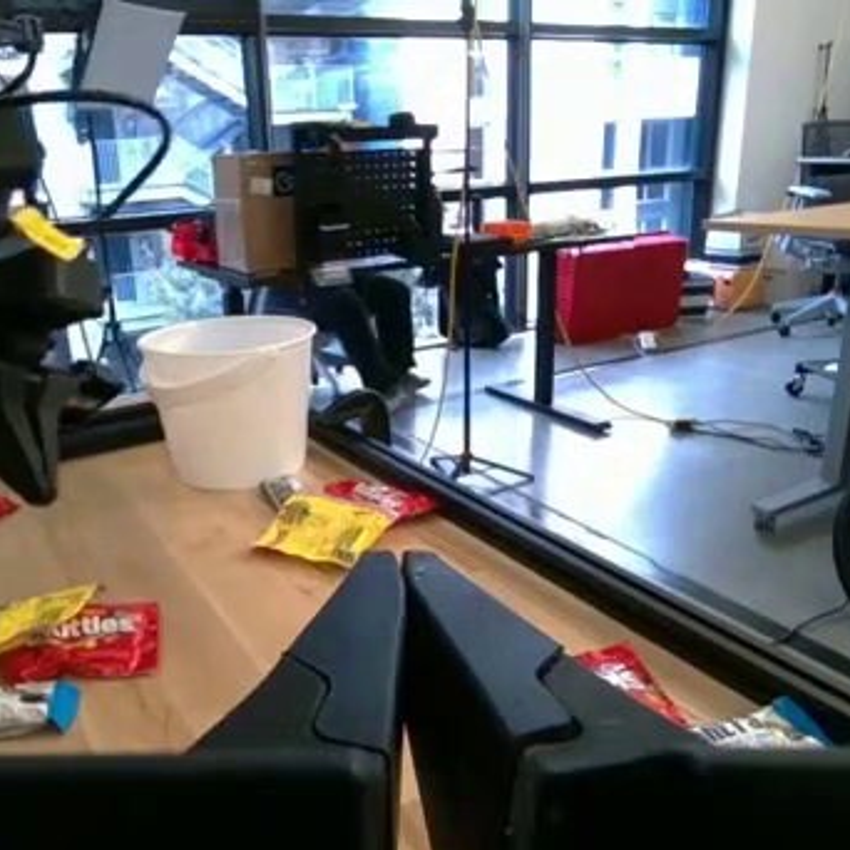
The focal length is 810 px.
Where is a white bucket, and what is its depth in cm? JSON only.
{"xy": [224, 364], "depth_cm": 59.8}
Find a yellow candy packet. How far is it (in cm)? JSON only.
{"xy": [324, 530], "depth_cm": 54.1}
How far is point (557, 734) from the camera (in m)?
0.061
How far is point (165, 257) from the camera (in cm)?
364.3
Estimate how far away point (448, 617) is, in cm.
8.4
